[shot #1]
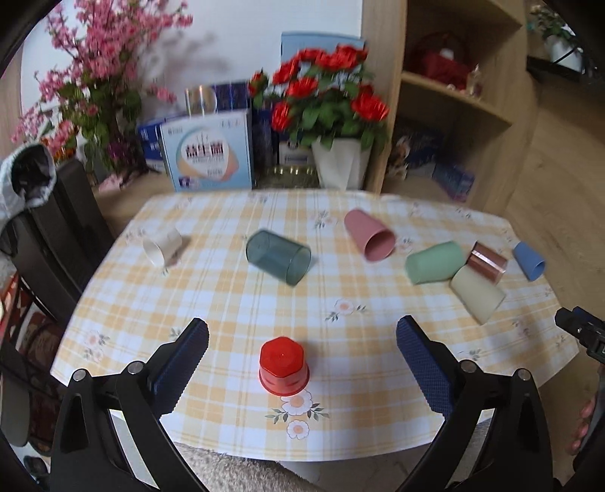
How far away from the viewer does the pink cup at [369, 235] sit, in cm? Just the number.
39.4
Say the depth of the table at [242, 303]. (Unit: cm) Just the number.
35.6
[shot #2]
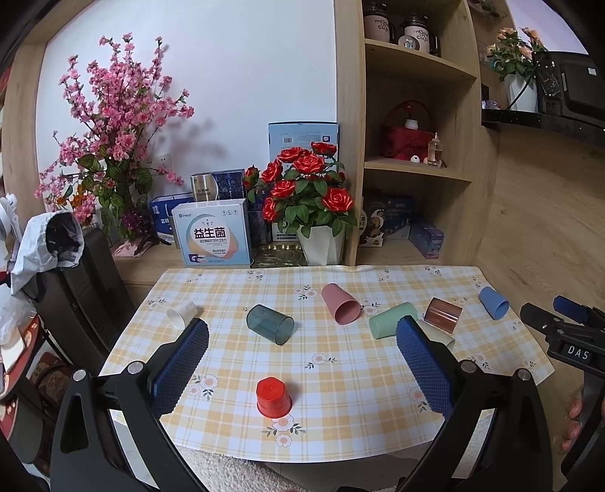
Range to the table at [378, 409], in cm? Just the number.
34.6
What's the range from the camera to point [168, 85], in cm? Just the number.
73.9
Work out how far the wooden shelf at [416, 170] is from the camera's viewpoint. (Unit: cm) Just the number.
60.4
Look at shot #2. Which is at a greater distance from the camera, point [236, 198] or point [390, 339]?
point [236, 198]
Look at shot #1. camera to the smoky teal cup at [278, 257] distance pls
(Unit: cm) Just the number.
35.2
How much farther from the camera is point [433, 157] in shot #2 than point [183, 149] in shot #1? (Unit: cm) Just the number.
8.8
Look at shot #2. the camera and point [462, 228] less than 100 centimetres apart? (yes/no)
Yes.
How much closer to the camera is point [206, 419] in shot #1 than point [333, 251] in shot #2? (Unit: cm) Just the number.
53.8
